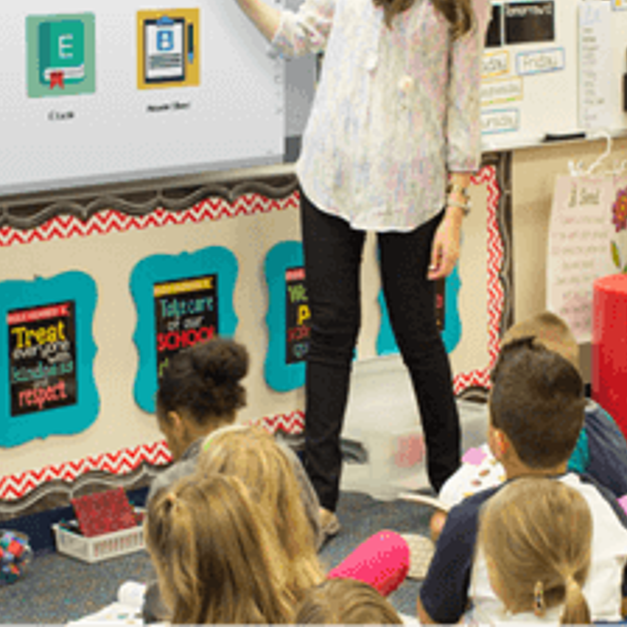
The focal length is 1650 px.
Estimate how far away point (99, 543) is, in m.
3.559
